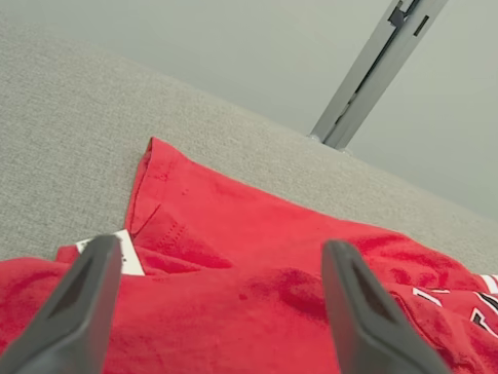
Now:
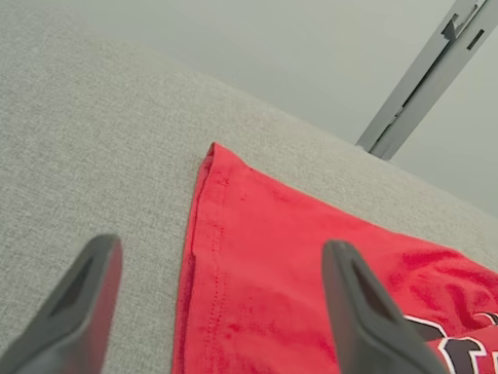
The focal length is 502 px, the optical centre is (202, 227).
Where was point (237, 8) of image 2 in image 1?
[184, 1]
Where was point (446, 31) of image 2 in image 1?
[392, 18]
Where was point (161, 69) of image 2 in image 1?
[101, 64]
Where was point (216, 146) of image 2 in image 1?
[155, 141]
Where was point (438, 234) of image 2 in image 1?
[386, 219]
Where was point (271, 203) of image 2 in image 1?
[213, 197]
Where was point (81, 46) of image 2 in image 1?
[14, 44]
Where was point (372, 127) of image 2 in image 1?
[324, 116]
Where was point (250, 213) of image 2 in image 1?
[190, 207]
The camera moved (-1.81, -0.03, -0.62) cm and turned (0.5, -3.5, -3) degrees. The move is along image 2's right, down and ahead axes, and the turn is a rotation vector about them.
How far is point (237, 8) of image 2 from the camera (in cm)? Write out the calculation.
Same point in image 1: (184, 1)
Lens distortion: small
Corrected for the turn = (184, 1) rotated by (-0.5, 3.5, 3) degrees = (226, 6)
Parallax in x = 226 - 237 = -11 px
Pixels from centre = 226 - 202 = 24 px
Depth = (focal length * move right - pixels from centre * move ahead) / parallax = (502 * (-1.81) - 24 * (-0.62)) / (-11) = (-908.62 - (-14.88)) / (-11) = -893.74 / (-11) = 81.2 cm
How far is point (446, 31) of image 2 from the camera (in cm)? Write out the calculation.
Same point in image 1: (392, 18)
Lens distortion: small
Corrected for the turn = (392, 18) rotated by (-0.5, 3.5, 3) degrees = (438, 29)
Parallax in x = 438 - 446 = -8 px, too small to triangulate
Estimated depth ≈ 80.5 cm
